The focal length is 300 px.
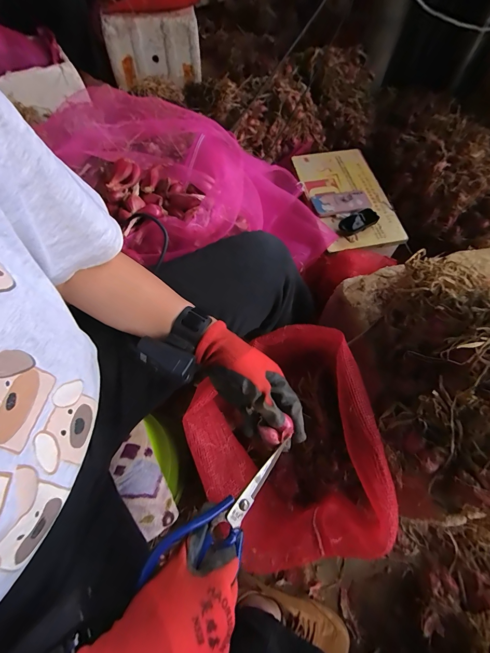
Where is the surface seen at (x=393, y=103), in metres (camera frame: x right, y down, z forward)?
(0.601, -0.903, 1.198)

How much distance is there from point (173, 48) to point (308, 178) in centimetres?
101.8

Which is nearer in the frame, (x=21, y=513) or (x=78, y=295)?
(x=21, y=513)

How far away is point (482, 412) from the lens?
0.39m

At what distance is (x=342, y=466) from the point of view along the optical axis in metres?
0.58

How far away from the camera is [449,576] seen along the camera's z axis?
0.62 meters

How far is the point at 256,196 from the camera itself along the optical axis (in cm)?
47.8

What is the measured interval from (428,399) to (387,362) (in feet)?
0.39

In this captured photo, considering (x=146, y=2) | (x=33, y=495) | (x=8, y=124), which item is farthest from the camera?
(x=146, y=2)

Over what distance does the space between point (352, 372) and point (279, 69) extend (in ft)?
4.23

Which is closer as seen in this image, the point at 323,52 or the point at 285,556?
the point at 285,556

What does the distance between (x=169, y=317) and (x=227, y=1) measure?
2.25m

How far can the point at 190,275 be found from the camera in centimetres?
39.9

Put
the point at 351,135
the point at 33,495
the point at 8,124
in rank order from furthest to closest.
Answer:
the point at 351,135 → the point at 33,495 → the point at 8,124

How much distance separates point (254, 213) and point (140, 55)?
1404 mm

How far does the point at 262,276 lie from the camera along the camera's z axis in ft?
1.34

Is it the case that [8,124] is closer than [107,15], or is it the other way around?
[8,124]

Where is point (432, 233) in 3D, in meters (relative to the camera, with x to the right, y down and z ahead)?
(0.579, -0.287, 0.917)

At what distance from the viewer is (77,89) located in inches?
43.71

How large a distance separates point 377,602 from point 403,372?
21.47 inches

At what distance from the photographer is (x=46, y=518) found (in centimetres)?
25.1

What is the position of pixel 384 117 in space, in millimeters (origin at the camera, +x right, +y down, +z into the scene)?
(563, -840, 1193)

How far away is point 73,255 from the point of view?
30.6 cm
